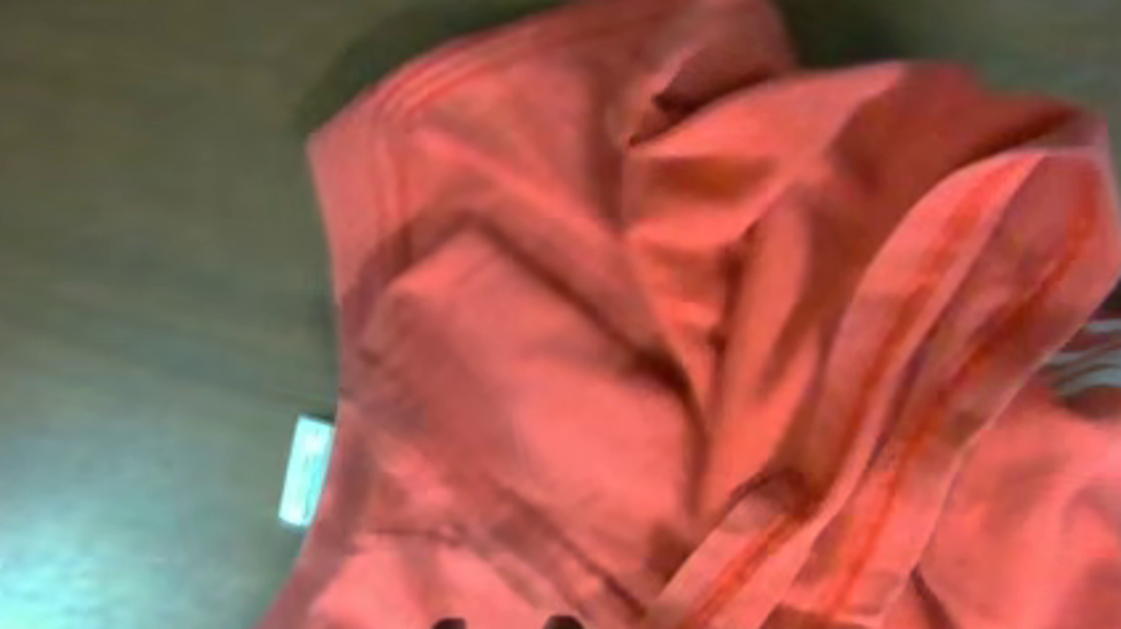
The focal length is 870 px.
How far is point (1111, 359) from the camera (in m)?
0.215
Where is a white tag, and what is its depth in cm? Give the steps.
Location: (314, 433)
Endpoints: (295, 527), (317, 420)
Apparent span = sqrt((317 - 295)^2 + (527 - 420)^2) = 109 px
Actual span ≈ 3.5 cm
Distance = focal length * actual span / apparent span = 870 * 3.5 / 109 = 27.9 cm
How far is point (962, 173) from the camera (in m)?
0.194
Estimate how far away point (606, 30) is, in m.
0.225
